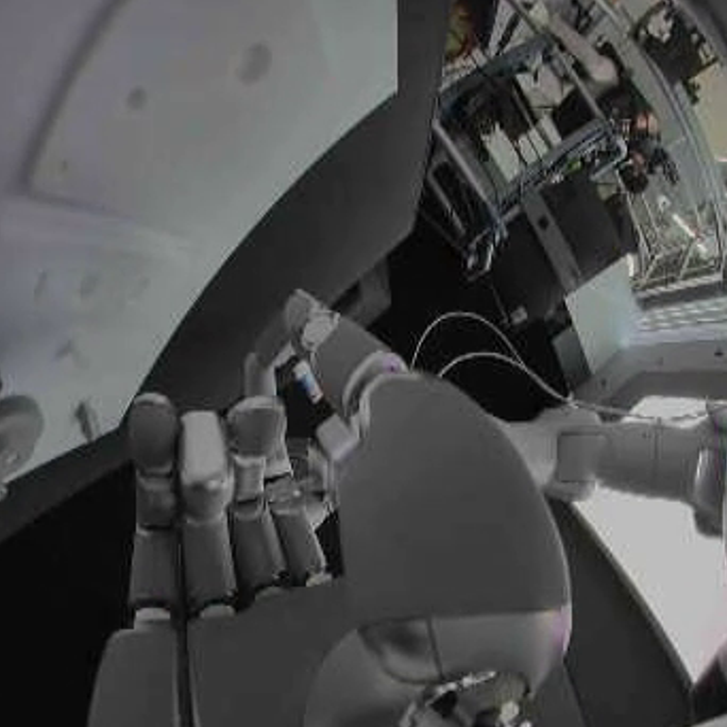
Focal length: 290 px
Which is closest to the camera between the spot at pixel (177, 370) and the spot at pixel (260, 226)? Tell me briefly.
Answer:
The spot at pixel (260, 226) is nearer.
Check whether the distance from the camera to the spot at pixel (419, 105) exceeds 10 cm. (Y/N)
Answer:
Y
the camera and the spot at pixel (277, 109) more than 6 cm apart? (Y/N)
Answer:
Y
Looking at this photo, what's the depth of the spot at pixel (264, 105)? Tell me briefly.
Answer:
I'd say 11.8 cm.
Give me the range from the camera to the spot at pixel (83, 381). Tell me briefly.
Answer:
14.8 cm, roughly.
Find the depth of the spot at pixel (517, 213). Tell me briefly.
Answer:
Approximately 99.9 cm.
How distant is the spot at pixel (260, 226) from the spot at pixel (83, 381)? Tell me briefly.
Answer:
I'd say 17.2 cm.
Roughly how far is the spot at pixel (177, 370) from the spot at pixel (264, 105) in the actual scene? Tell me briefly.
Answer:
I'd say 27.5 cm.
